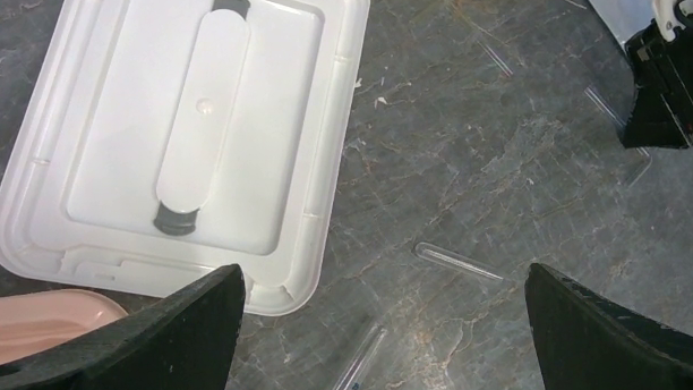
If the gripper moved a little to the right in this view, would it get closer to the white lid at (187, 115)?
no
If each half of the frame held a separate inventory, which half's inventory, right or left, would contain the white lid?
left
